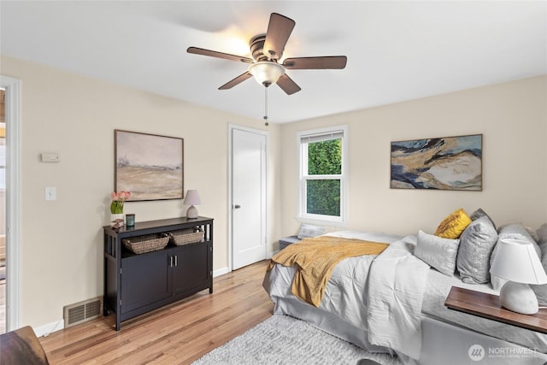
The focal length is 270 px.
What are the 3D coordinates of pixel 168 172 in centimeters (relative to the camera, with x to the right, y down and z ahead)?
(-127, -12, 325)

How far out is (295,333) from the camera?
2.37m

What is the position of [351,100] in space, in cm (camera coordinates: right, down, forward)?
(99, -104, 337)

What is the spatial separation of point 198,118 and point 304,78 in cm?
161

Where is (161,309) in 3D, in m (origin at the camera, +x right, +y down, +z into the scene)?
(-1.18, 1.34, 2.82)

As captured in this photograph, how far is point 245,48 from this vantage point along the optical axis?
2049 millimetres

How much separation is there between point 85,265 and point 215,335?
1.46 metres

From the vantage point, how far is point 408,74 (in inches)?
102

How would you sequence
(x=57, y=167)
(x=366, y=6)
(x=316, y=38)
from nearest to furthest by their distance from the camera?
(x=366, y=6)
(x=316, y=38)
(x=57, y=167)

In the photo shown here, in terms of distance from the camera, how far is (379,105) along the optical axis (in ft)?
11.8

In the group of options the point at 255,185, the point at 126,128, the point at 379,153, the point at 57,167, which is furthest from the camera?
the point at 255,185

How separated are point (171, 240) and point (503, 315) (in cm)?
278

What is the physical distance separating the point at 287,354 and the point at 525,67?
10.6ft

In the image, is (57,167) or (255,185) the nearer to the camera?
(57,167)

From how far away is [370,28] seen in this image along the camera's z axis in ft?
5.93

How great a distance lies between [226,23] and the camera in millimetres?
1738

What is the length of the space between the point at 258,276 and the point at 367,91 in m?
2.81

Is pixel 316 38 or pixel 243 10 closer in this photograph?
pixel 243 10

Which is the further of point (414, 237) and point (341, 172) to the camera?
point (341, 172)

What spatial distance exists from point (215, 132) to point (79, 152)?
5.43ft

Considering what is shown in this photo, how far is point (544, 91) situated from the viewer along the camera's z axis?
8.43ft

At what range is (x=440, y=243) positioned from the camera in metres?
2.16

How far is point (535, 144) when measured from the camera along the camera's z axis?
2.62 m
